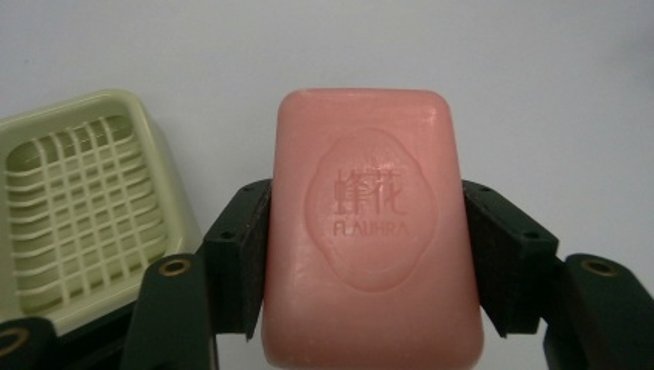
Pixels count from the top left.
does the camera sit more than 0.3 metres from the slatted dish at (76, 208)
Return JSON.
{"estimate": false}
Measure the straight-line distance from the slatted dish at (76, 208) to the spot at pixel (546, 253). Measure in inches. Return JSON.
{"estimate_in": 8.0}
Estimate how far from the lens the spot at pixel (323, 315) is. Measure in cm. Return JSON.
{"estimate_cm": 6.7}
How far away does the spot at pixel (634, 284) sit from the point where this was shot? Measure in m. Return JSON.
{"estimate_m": 0.058}
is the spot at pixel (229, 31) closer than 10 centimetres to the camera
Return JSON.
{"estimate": false}
